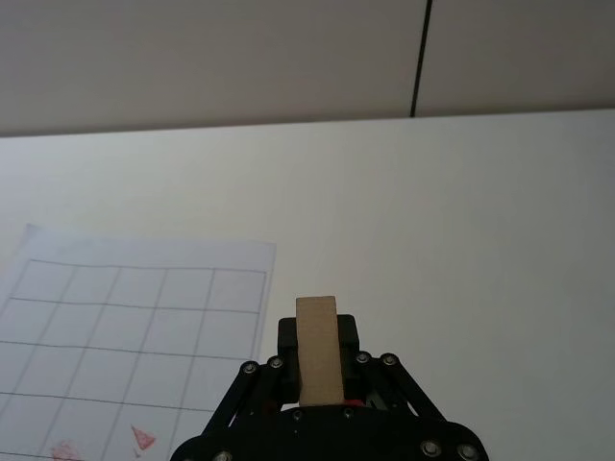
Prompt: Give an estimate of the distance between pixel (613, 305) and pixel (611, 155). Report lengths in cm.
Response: 14.4 cm

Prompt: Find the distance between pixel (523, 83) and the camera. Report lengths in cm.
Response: 33.9 cm

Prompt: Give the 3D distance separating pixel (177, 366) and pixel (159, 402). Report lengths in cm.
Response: 2.4 cm

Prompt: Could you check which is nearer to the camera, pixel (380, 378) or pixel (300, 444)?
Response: pixel (300, 444)

